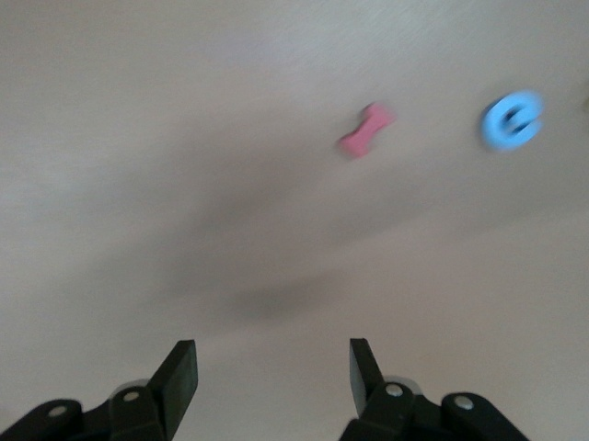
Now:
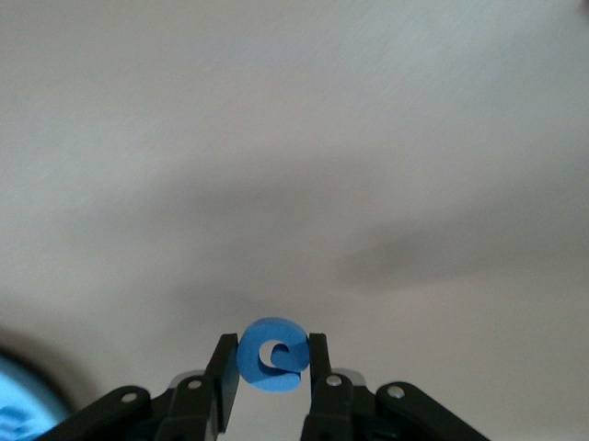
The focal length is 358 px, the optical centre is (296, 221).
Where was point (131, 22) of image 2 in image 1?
[30, 146]
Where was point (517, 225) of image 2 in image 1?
[384, 258]
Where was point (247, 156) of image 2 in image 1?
[153, 237]
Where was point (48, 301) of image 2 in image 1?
[16, 374]
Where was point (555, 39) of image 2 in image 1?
[377, 114]
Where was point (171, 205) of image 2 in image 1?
[101, 283]
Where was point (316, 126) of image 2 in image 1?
[203, 206]
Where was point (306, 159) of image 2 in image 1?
[202, 232]
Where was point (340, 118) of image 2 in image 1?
[222, 198]
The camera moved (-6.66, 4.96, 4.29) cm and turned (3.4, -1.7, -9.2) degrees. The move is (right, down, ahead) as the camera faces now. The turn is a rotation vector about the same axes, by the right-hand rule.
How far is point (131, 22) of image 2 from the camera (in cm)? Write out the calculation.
Same point in image 1: (30, 146)
Lens distortion: small
Corrected for the turn = (30, 146) rotated by (-3.4, 1.7, 9.2) degrees = (63, 130)
Shift in y = 130 - 22 = 108 px
Pixels from centre = 130 - 221 = -91 px
Depth = (focal length * move down - pixels from centre * move ahead) / shift = (358 * 4.96 - (-91) * 4.29) / 108 = (1775.68 - (-390.39)) / 108 = 2166.07 / 108 = 20.1 cm
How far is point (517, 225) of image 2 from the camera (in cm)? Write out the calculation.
Same point in image 1: (384, 258)
Lens distortion: small
Corrected for the turn = (384, 258) rotated by (-3.4, 1.7, 9.2) degrees = (387, 295)
Shift in x = 387 - 517 = -130 px
Pixels from centre = 387 - 296 = 91 px
Depth = (focal length * move right - pixels from centre * move ahead) / shift = (358 * (-6.66) - 91 * 4.29) / (-130) = (-2384.28 - 390.39) / (-130) = -2774.67 / (-130) = 21.3 cm
